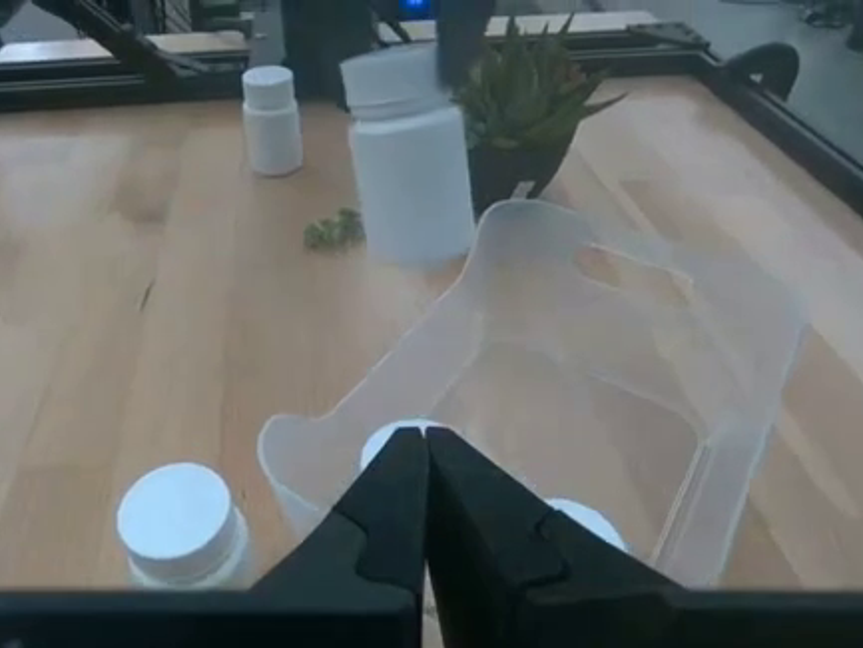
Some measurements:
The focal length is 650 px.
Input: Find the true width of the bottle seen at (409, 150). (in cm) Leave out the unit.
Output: 3.9
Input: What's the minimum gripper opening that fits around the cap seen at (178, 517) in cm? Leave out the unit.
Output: 3.4
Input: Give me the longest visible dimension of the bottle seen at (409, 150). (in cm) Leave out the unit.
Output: 7.2
